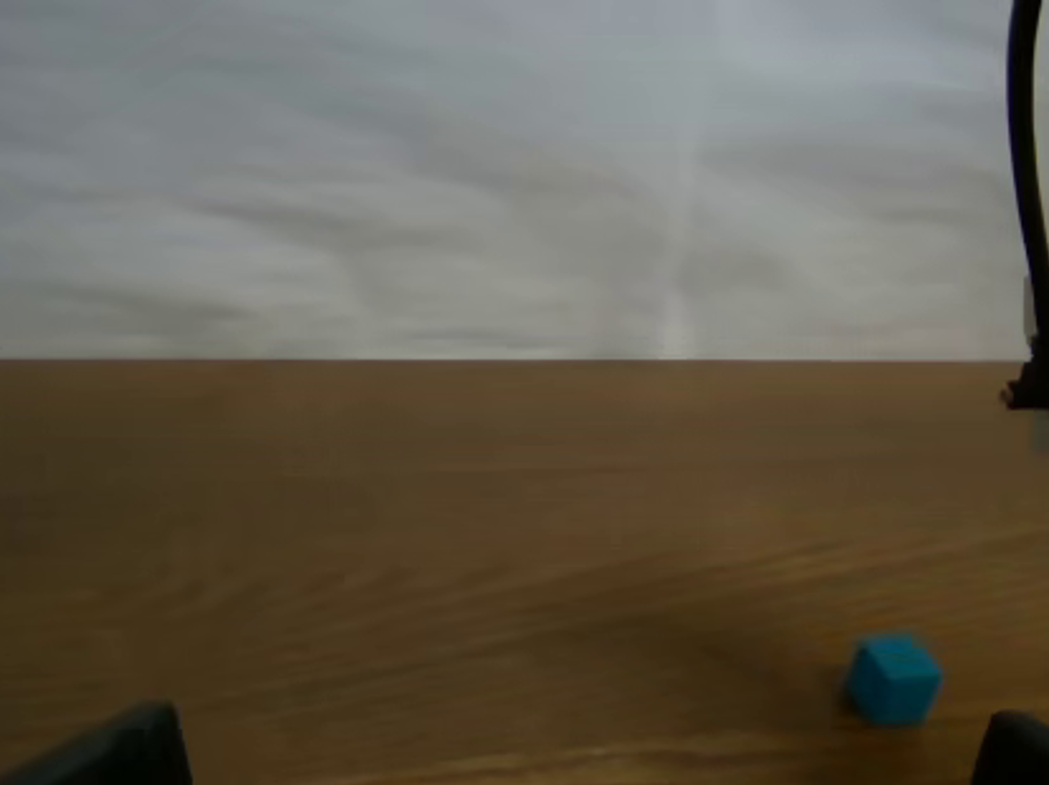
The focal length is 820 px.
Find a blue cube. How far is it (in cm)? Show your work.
Location: (895, 679)
Edge pixels: (875, 724), (911, 637)
Size in the image = √((911 − 875)² + (724 − 637)²) = 94 px
Actual size ≈ 4.1 cm
Distance = focal length × actual size ÷ size in the image = 820 × 4.1 ÷ 94 = 35.8 cm
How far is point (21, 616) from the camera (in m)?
0.355
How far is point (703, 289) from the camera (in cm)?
65.9
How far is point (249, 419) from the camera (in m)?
0.529
